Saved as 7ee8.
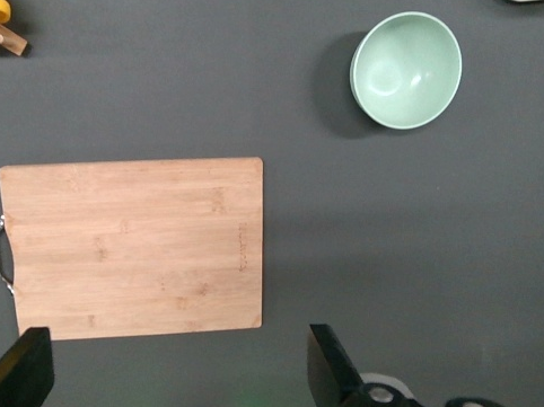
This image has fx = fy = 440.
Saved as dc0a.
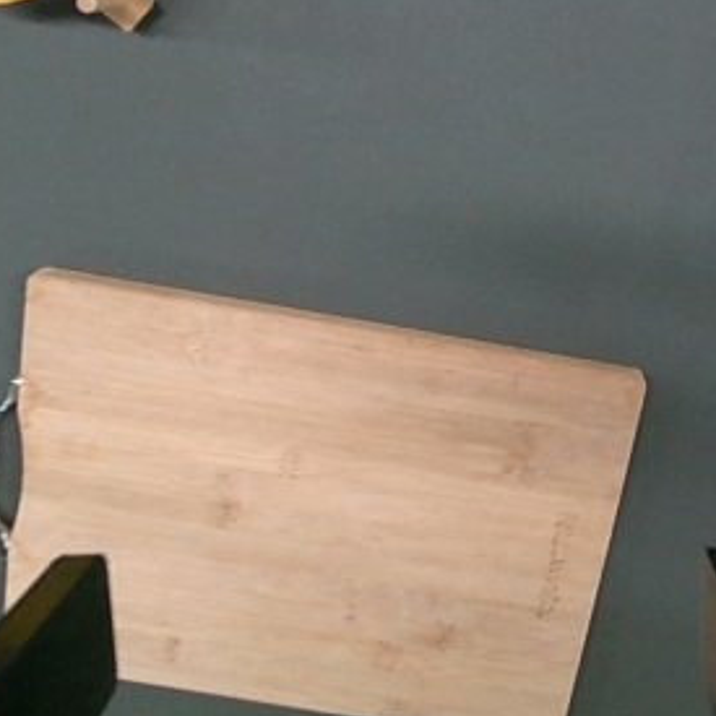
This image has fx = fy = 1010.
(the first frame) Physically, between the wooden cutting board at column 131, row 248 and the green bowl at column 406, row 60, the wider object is the wooden cutting board.
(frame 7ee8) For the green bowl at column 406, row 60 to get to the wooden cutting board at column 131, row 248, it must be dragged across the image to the left.
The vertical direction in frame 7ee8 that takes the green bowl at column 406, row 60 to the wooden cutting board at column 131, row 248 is down.
